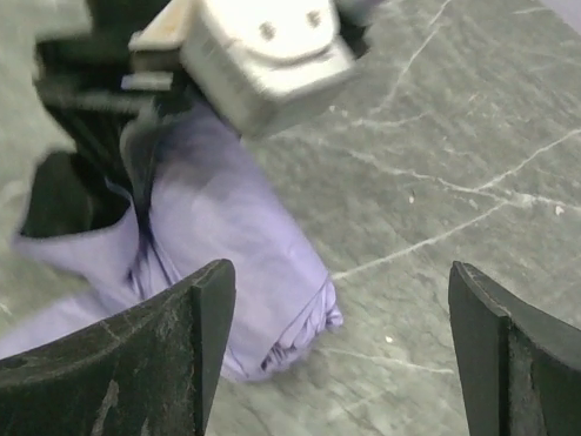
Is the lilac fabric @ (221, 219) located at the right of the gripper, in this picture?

No

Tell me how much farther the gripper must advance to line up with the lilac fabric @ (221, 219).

~7.5 centimetres

